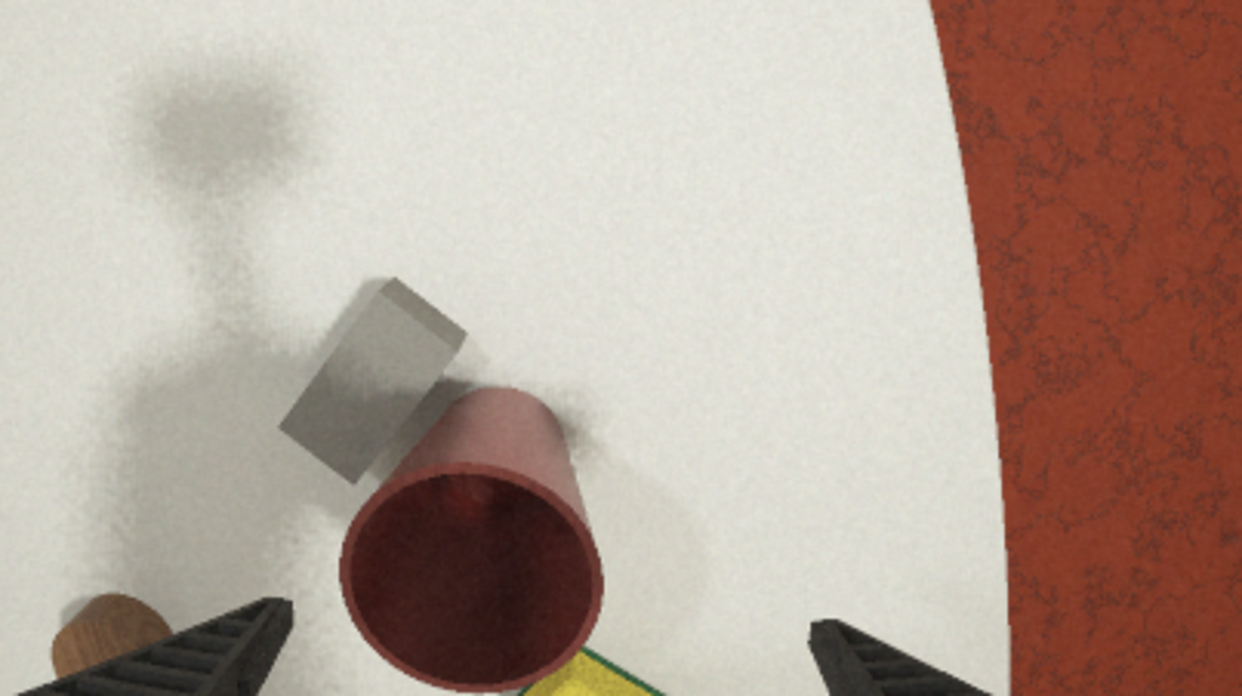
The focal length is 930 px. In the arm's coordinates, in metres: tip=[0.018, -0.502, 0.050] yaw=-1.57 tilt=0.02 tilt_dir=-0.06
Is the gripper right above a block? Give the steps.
Block: at (374, 380)
Going straight down, the gripper lands at: (555, 504)
Error right in the picture ≈ -0.062 m
Error up in the picture ≈ 0.008 m
Picture right, in the arm's axes = (cos(yaw), sin(yaw)) = (cos(-1.57), sin(-1.57)) = (0.001, -1.000)
Picture up, in the arm's axes = (-sin(yaw), cos(yaw)) = (1.000, 0.001)
Move = error right * picture right + error up * picture up = -0.062 * (0.001, -1.000) + 0.008 * (1.000, 0.001) = (0.008, 0.062) m
Goal = tip + move = (0.018, -0.502) + (0.008, 0.062) = (0.026, -0.440) m
Length of the move = sqrt(0.008^2 + 0.062^2) = 0.063 m
Lined up (within 0.02 m)? 0.063 >= 0.02, so no
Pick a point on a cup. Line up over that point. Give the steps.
Cup: at (476, 552)
Going straight down, the gripper lands at: (555, 504)
Error right in the picture ≈ -0.026 m
Error up in the picture ≈ -0.049 m
Picture right, in the arm's axes = (cos(yaw), sin(yaw)) = (cos(-1.57), sin(-1.57)) = (0.001, -1.000)
Picture up, in the arm's axes = (-sin(yaw), cos(yaw)) = (1.000, 0.001)
Move = error right * picture right + error up * picture up = -0.026 * (0.001, -1.000) + (-0.049) * (1.000, 0.001) = (-0.049, 0.026) m
Goal = tip + move = (0.018, -0.502) + (-0.049, 0.026) = (-0.031, -0.476) m
Length of the move = sqrt((-0.049)^2 + 0.026^2) = 0.055 m
Lined up already (within 0.02 m)? 0.055 >= 0.02, so no
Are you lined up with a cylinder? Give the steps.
Cylinder: at (106, 632)
Going straight down, the gripper lands at: (555, 504)
Error right in the picture ≈ -0.179 m
Error up in the picture ≈ -0.109 m
Picture right, in the arm's axes = (cos(yaw), sin(yaw)) = (cos(-1.57), sin(-1.57)) = (0.001, -1.000)
Picture up, in the arm's axes = (-sin(yaw), cos(yaw)) = (1.000, 0.001)
Move = error right * picture right + error up * picture up = -0.179 * (0.001, -1.000) + (-0.109) * (1.000, 0.001) = (-0.109, 0.179) m
Goal = tip + move = (0.018, -0.502) + (-0.109, 0.179) = (-0.091, -0.323) m
Length of the move = sqrt((-0.109)^2 + 0.179^2) = 0.210 m
Lined up (within 0.02 m)? 0.210 >= 0.02, so no
